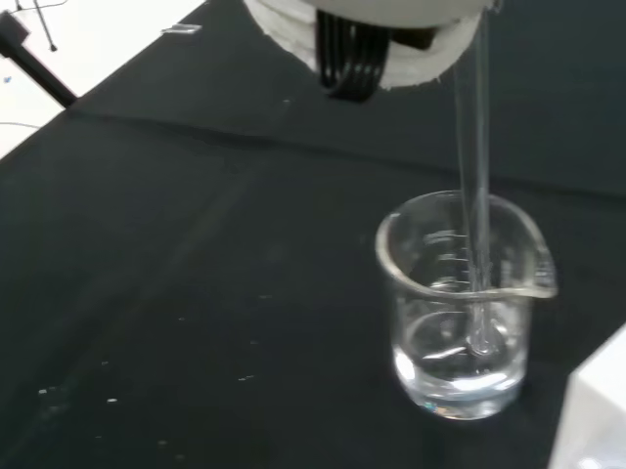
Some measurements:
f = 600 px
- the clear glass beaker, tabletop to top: 9.9 centimetres
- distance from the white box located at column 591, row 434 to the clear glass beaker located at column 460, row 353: 7.1 centimetres
